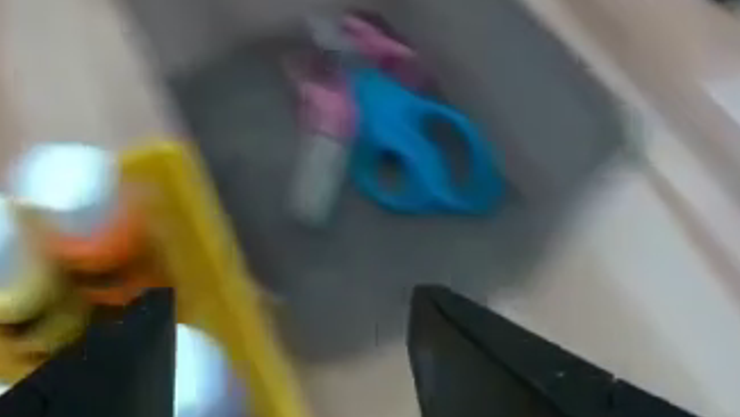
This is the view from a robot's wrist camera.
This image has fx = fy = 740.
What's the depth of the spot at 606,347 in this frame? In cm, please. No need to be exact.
I'd say 30 cm.
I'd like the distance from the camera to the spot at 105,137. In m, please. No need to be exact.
Its depth is about 0.36 m.
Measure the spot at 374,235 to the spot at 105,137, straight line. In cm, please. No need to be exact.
Just about 14 cm.
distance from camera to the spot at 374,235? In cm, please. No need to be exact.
That's 32 cm.
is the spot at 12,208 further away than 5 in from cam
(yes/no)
Yes.
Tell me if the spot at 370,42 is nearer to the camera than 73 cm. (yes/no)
Yes.
